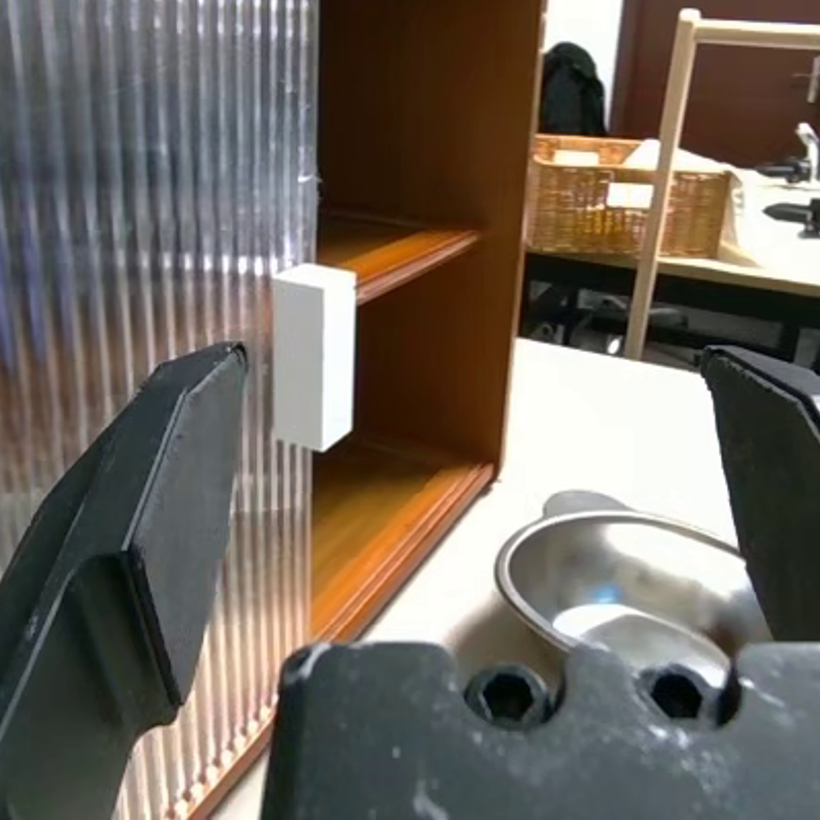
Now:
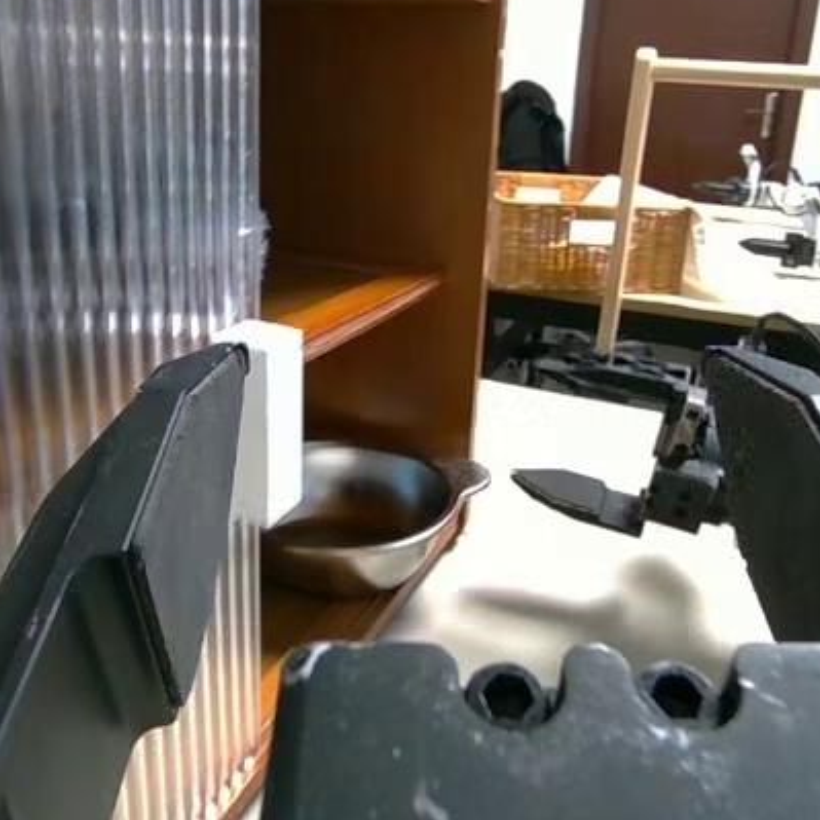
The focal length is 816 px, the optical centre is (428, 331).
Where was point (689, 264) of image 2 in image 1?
[727, 228]
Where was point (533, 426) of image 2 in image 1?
[568, 385]
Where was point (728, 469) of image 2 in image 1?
on the gripper
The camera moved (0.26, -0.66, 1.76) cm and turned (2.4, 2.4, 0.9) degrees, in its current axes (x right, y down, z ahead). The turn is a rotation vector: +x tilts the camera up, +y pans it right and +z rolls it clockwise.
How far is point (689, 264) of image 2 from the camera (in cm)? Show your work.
Match in image 1: (727, 228)
Lens distortion: small
Without the rotation = (727, 228) rotated by (-2.4, -2.4, -0.9) degrees = (686, 259)
Disparity in y = 259 - 264 = -5 px, too small to triangulate
Depth ~ 108.0 cm
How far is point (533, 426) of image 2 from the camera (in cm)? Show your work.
Match in image 1: (568, 385)
Lens distortion: small
Without the rotation = (568, 385) rotated by (-2.4, -2.4, -0.9) degrees = (535, 417)
Disparity in y = 417 - 426 = -9 px, too small to triangulate
Depth ~ 70.1 cm
